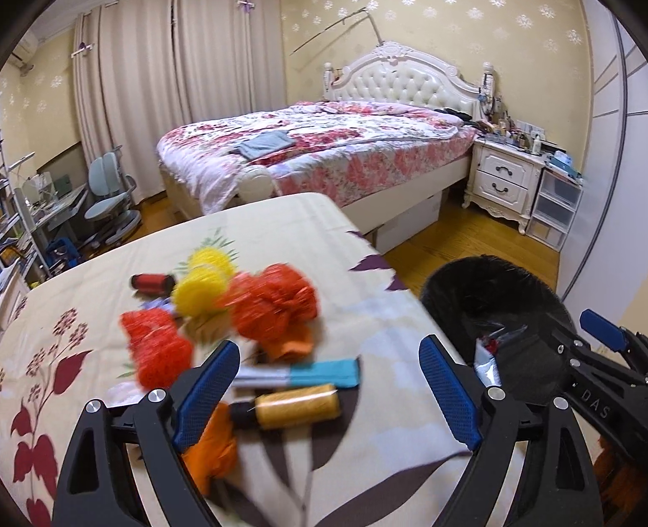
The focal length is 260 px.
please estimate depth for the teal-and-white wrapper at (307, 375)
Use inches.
7 in
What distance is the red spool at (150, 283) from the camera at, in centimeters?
24 cm
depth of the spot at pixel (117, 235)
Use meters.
1.68 m
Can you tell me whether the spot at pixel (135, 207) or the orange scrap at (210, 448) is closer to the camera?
the orange scrap at (210, 448)
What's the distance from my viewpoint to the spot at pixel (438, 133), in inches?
46 in
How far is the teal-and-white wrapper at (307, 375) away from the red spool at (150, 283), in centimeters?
20 cm
